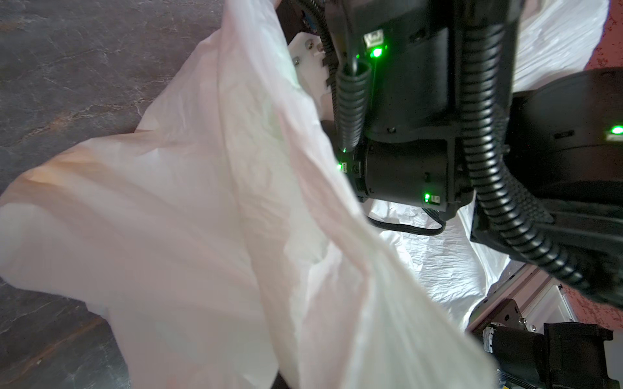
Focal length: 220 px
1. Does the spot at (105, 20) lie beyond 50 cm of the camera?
No
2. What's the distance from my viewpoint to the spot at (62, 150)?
19.8 cm
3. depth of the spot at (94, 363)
17.2 cm
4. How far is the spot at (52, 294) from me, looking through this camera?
17.3 cm
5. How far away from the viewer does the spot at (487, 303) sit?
38.5 cm
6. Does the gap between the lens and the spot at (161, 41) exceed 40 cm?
No
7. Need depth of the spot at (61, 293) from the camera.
17.2 cm
